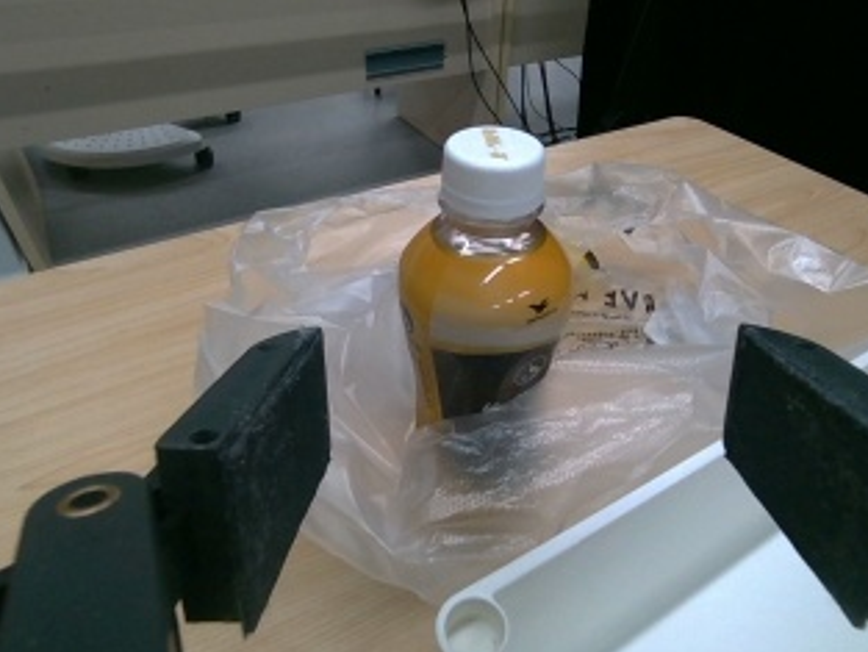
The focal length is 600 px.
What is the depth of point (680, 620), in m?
0.235
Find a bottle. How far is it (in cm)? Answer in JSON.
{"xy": [489, 276], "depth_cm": 17.9}
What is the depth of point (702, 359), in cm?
20.1
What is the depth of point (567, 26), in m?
1.661
